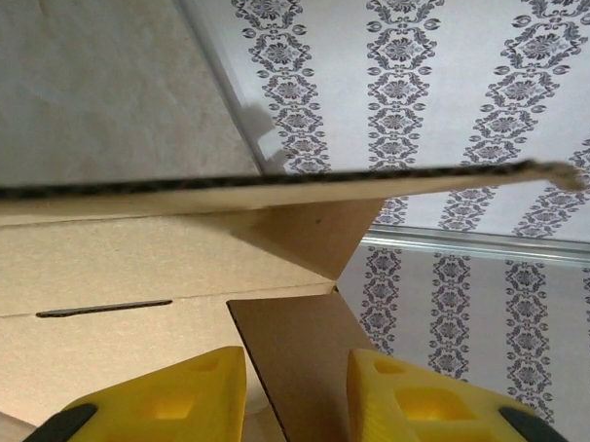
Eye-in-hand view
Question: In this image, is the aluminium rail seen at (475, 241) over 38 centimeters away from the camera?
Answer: yes

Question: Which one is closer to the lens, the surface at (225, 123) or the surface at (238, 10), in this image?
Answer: surface at (238, 10)

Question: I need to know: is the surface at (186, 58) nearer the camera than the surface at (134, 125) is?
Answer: no

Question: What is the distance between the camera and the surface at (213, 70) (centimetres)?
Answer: 45.5

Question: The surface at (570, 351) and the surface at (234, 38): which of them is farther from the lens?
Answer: surface at (570, 351)

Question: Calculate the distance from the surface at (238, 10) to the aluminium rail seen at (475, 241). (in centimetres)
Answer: 61.7

